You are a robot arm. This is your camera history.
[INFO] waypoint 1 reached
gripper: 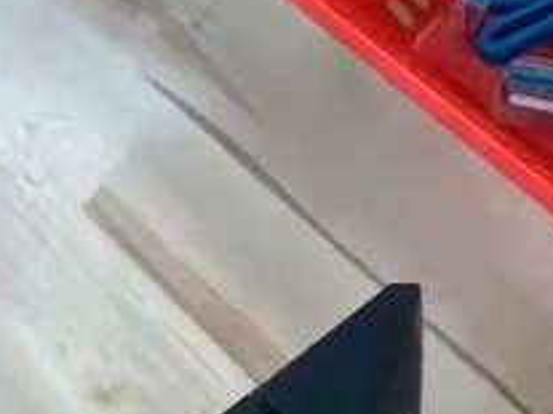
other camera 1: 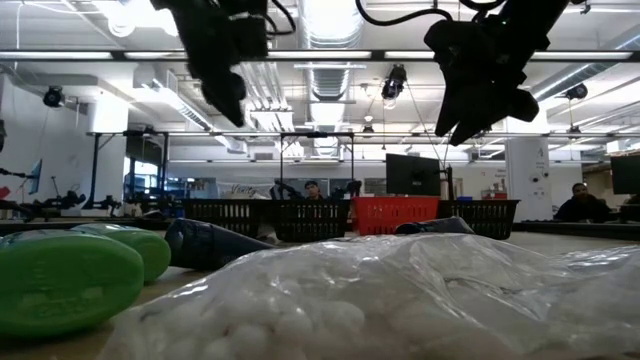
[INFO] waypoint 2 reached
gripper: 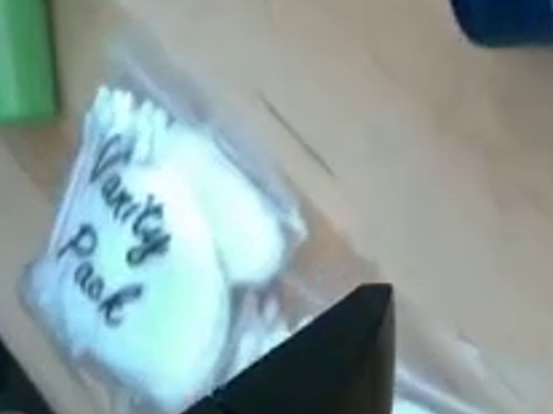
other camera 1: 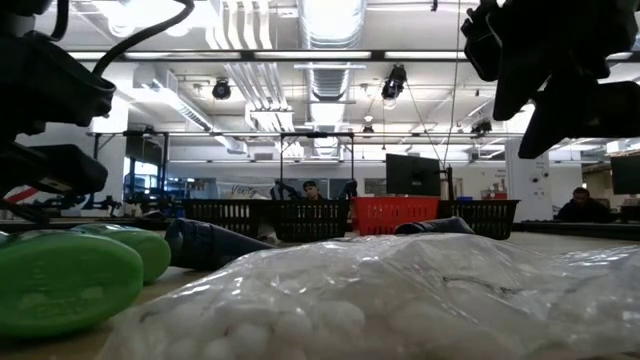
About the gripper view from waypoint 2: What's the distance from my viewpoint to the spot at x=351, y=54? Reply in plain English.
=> Measured from the camera, the spot at x=351, y=54 is 22.9 cm away.
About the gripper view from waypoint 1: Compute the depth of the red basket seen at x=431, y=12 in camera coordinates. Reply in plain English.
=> The z-distance from the camera to the red basket seen at x=431, y=12 is 25.0 cm.
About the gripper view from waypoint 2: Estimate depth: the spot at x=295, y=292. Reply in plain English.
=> Relative to the camera, the spot at x=295, y=292 sits at a depth of 24.3 cm.
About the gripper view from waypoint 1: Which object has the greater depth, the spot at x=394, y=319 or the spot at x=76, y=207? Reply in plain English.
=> Comparing the spot at x=394, y=319 with the spot at x=76, y=207, the object at greater depth is the spot at x=76, y=207.
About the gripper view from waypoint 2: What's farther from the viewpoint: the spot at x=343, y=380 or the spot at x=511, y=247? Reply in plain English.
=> Of the spot at x=343, y=380 and the spot at x=511, y=247, the one farther from the camera is the spot at x=511, y=247.
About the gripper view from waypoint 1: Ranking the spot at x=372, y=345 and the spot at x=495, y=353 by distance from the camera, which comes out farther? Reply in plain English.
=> Of the spot at x=372, y=345 and the spot at x=495, y=353, the one sitting further away is the spot at x=495, y=353.
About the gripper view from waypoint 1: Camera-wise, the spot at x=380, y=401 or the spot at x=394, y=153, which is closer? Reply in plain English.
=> Between the spot at x=380, y=401 and the spot at x=394, y=153, the one that comes first in depth is the spot at x=380, y=401.
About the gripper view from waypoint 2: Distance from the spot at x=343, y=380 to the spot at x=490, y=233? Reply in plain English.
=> Measured point to point, the spot at x=490, y=233 and the spot at x=343, y=380 are 13.3 cm apart.
